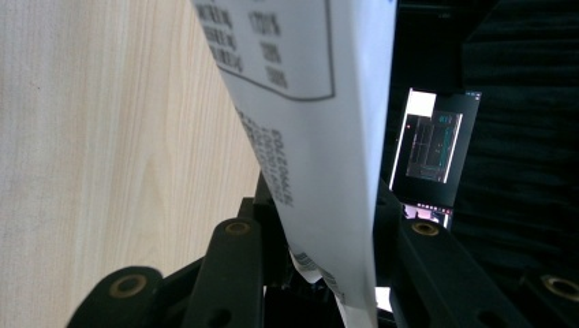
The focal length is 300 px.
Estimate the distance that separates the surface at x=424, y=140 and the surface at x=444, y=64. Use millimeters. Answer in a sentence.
The surface at x=444, y=64 lies at a distance from the surface at x=424, y=140 of about 443 mm.

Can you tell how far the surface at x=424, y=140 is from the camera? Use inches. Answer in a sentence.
The surface at x=424, y=140 lies at roughly 70.8 in from the camera.

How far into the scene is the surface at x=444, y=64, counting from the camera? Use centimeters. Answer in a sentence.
The camera sees the surface at x=444, y=64 at a depth of 170.0 cm.

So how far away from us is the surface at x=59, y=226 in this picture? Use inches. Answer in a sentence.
The surface at x=59, y=226 sits 6.5 in from the camera.

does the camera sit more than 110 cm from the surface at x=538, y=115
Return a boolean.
true

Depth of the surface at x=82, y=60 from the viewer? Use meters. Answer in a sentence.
Relative to the camera, the surface at x=82, y=60 sits at a depth of 0.160 m.

